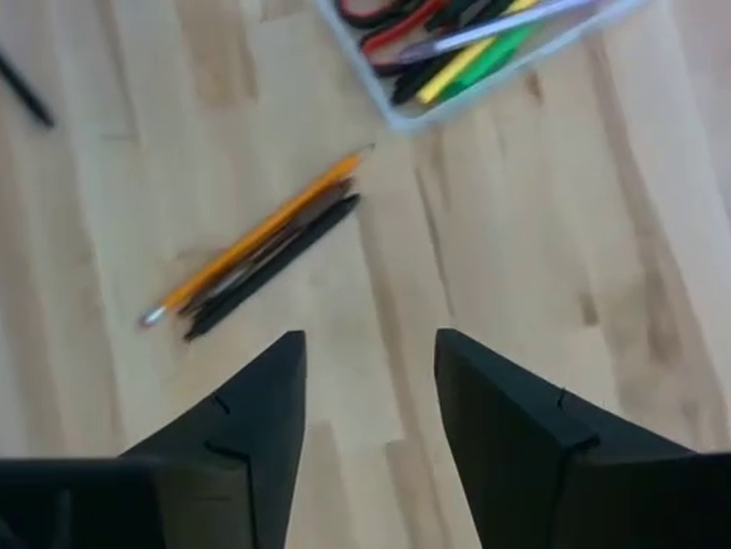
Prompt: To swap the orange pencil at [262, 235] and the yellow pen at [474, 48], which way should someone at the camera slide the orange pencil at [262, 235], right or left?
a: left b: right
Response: b

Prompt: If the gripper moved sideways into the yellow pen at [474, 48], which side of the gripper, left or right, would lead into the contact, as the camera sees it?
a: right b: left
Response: a

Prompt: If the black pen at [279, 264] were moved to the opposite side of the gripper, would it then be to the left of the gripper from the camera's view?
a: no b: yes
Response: a

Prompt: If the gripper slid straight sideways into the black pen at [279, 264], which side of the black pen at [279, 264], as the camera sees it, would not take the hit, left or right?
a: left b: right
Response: a

